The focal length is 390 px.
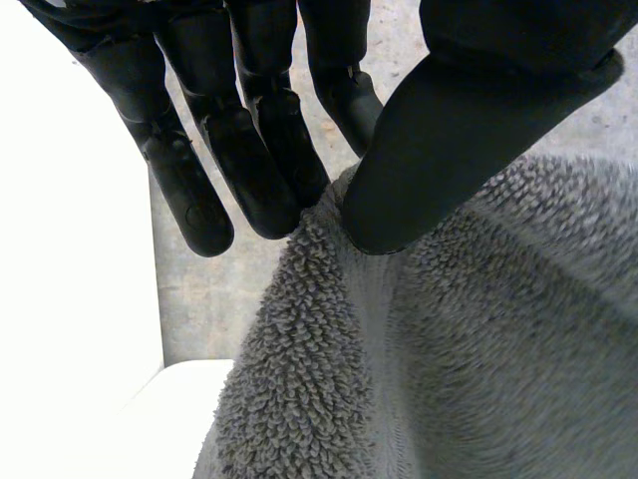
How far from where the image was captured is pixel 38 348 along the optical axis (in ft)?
1.344

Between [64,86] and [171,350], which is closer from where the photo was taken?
[64,86]

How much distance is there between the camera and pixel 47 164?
43.3 cm

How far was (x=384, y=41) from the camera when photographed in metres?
0.645

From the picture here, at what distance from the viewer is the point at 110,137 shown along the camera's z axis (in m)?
0.566

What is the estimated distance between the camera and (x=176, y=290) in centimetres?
71.1

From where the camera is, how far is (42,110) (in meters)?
0.427

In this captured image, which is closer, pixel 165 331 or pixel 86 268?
pixel 86 268

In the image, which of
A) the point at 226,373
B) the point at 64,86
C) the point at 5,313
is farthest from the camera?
the point at 226,373

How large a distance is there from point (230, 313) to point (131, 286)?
0.179 meters

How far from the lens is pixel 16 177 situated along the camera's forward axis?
387 millimetres

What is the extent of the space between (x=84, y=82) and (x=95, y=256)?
0.230 m

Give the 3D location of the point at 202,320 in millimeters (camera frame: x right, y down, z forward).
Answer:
(-215, 143, 716)

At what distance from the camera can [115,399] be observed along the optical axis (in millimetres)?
540

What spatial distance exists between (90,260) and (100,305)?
2.47 inches

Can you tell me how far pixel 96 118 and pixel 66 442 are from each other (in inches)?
16.10

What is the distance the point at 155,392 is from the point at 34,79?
1.484 feet

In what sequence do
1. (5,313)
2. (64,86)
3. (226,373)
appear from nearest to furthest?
1. (5,313)
2. (64,86)
3. (226,373)

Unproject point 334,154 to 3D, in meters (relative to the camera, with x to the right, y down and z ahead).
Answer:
(0.025, -0.153, 0.675)

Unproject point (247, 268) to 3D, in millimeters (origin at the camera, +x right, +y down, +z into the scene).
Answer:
(-129, 47, 702)

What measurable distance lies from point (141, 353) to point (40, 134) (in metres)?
0.358

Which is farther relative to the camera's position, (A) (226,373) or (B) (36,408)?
(A) (226,373)

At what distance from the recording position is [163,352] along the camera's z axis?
2.346 ft
